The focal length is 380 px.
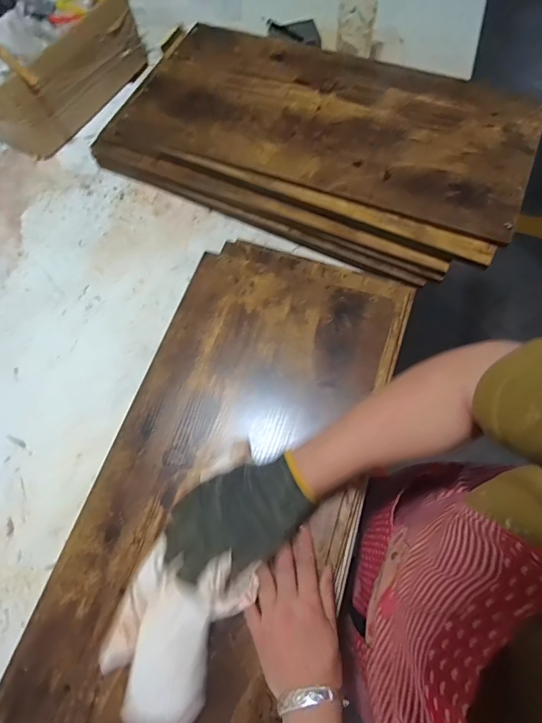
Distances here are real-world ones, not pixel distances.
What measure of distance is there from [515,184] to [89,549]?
2.258 ft

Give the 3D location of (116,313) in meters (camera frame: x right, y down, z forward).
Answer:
(-0.232, -0.073, 0.577)

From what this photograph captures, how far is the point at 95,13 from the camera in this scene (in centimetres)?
64.8

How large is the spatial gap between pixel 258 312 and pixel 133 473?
0.252 m

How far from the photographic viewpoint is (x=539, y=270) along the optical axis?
1394mm

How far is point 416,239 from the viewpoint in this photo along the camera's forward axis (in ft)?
1.635

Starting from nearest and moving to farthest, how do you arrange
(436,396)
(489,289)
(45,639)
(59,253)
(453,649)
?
(453,649) < (436,396) < (45,639) < (59,253) < (489,289)

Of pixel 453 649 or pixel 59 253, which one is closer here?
pixel 453 649

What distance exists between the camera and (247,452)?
1.452 feet

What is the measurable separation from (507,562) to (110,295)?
0.574m

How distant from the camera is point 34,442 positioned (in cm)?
51.5

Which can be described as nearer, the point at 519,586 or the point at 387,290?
the point at 519,586

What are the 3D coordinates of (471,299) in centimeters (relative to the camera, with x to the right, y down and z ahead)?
(77.3, -24.0, 146.4)

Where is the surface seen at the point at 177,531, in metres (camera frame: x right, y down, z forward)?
(-0.097, 0.176, 0.401)

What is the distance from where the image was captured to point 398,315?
52.1cm

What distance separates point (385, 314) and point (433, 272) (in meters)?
0.088

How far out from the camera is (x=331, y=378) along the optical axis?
0.480 m

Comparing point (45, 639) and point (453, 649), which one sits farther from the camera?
point (45, 639)

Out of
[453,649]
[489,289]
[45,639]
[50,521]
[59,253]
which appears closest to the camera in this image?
[453,649]

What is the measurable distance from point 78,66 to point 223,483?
0.748 meters

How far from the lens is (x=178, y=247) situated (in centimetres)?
60.6

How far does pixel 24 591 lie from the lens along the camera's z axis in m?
0.452

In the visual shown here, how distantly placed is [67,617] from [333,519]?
0.296m
